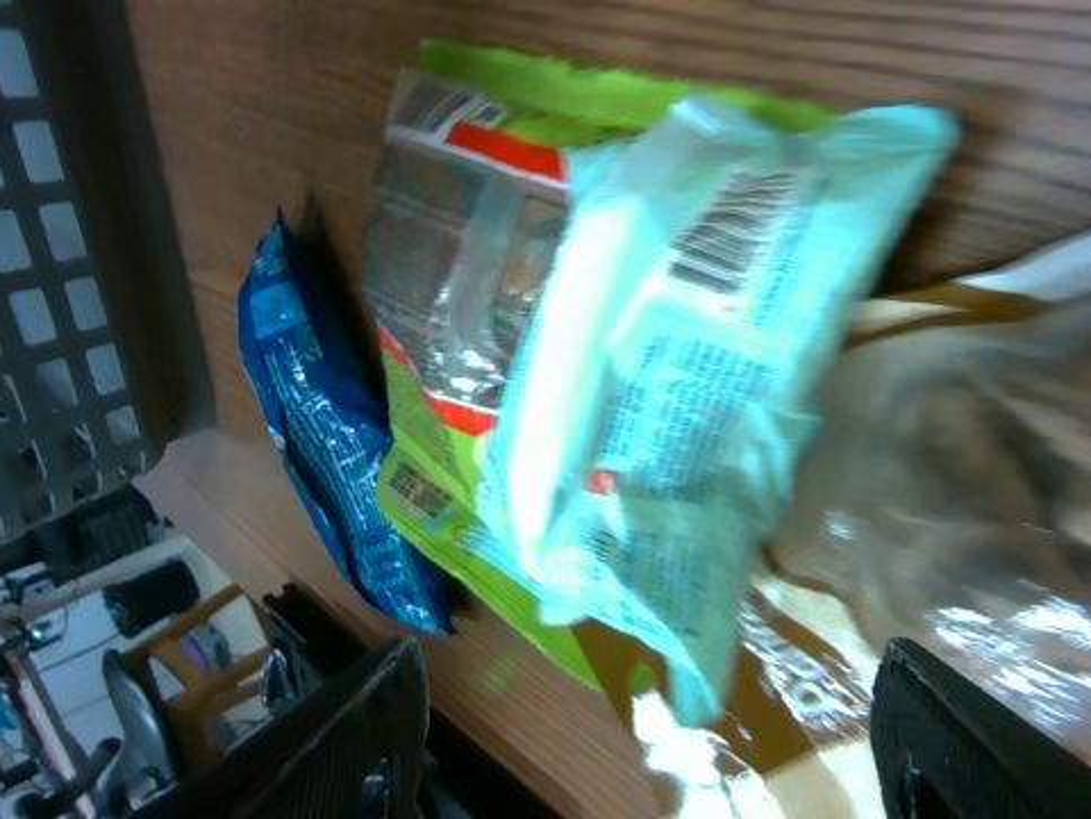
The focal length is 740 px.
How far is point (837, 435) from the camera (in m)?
0.157
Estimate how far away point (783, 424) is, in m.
0.145
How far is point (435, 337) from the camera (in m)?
0.202
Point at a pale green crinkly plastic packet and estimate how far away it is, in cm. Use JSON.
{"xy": [739, 217], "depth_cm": 12.5}
